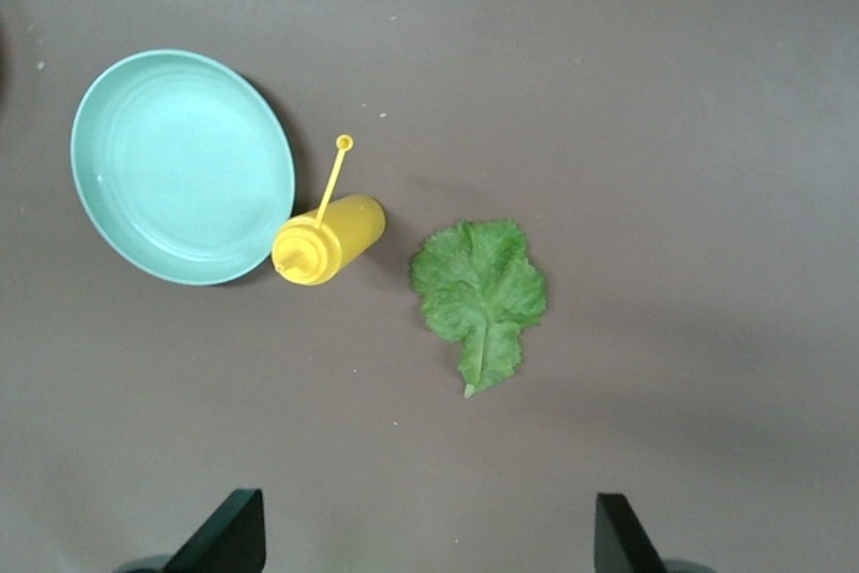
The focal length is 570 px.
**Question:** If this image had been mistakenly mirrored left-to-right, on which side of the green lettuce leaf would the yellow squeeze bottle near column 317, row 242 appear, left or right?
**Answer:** Right.

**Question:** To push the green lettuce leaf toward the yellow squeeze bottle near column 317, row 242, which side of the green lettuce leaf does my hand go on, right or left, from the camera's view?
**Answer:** Right.

